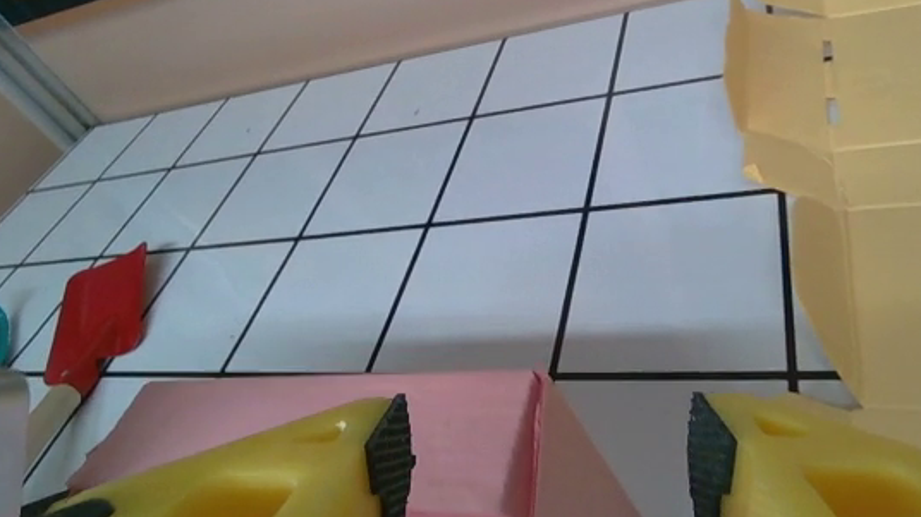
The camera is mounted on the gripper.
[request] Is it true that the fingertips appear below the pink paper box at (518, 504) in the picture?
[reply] no
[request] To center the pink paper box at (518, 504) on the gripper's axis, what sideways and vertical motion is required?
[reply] left: 0.6cm; down: 7.0cm
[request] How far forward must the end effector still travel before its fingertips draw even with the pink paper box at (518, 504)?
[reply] about 4.3cm
